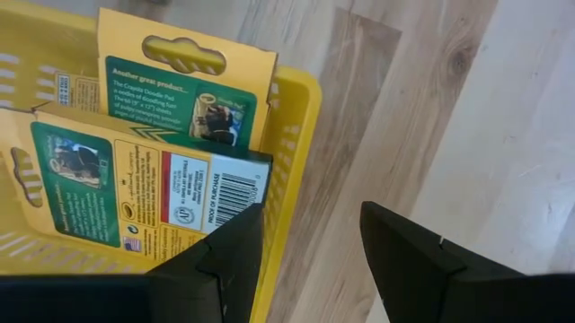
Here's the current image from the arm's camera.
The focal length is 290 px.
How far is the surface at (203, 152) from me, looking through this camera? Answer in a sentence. Looking through the camera, the surface at (203, 152) is about 11.5cm away.
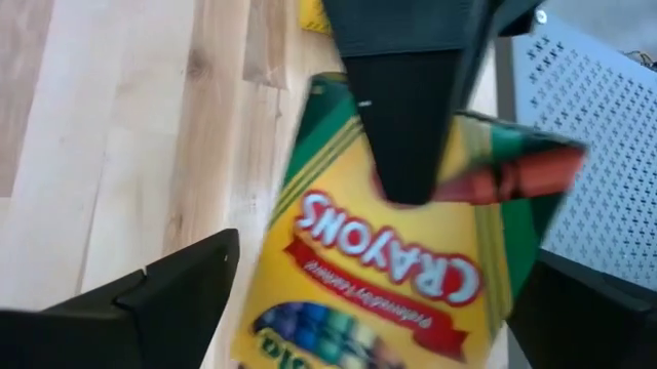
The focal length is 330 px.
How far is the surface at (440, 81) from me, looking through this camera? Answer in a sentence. Looking through the camera, the surface at (440, 81) is about 6.5cm away.
